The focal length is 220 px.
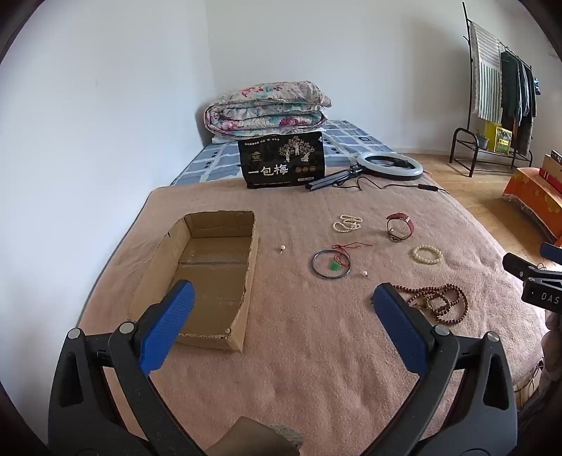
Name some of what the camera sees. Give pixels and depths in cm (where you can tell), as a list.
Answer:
- dark bangle [331, 265]
- open cardboard box [207, 274]: 36.9 cm
- red-strap watch [399, 227]: 43.4 cm
- black snack bag [281, 159]: 59.3 cm
- brown bead necklace [439, 301]
- pearl strand [347, 223]

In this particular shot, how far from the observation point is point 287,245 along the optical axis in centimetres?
42.5

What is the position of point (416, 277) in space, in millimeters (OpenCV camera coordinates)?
(236, 100, 320)

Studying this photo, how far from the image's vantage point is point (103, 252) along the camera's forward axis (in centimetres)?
40.9

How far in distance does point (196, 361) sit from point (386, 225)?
1.479ft

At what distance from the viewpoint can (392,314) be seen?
8.3 centimetres

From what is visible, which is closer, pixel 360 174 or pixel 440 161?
pixel 360 174

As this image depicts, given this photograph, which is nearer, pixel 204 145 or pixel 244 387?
pixel 244 387

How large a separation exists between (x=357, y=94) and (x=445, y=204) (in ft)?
4.61

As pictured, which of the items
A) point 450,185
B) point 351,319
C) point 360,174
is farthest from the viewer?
point 450,185

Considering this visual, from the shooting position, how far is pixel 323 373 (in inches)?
8.68

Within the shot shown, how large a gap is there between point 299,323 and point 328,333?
0.148 feet

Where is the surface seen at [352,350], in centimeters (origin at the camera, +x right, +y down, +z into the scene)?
(9.4, 17.3, 24.1)

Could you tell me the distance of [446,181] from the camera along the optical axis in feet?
4.18

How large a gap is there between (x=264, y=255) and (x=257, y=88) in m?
1.06

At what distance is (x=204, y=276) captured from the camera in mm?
365

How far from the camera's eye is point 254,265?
1.268ft

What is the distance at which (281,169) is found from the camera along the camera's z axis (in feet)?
1.98
